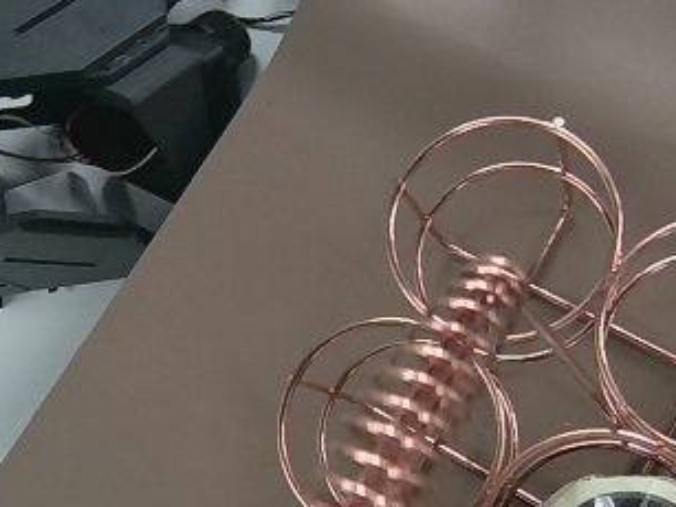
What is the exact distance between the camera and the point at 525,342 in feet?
1.65

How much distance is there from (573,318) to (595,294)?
0.63 inches

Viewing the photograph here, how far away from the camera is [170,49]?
0.60 meters

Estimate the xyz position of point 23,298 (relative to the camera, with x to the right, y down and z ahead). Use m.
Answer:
(-0.222, 0.032, 0.715)

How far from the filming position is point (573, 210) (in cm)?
52.0

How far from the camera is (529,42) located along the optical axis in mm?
554

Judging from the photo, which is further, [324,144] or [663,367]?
[324,144]

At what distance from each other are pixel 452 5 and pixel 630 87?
4.20 inches

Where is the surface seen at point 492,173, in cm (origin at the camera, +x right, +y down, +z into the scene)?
(7.9, -4.1, 53.6)

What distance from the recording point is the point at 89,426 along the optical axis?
1.766 feet

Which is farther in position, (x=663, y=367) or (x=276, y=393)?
(x=276, y=393)

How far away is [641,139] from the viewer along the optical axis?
0.52 metres

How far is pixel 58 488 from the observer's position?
1.743ft

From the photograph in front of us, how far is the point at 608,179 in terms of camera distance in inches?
20.29

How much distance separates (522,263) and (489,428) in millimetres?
85

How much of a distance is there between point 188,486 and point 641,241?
0.26 metres

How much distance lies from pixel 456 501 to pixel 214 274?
176 millimetres

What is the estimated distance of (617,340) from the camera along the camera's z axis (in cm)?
49.5

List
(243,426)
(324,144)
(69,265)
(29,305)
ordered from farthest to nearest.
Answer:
(29,305), (69,265), (324,144), (243,426)

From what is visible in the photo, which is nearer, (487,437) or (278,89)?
(487,437)

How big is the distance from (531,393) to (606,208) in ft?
0.33

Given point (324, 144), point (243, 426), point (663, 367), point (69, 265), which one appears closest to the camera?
point (663, 367)

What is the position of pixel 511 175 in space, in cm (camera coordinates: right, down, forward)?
(8.9, -3.9, 53.3)
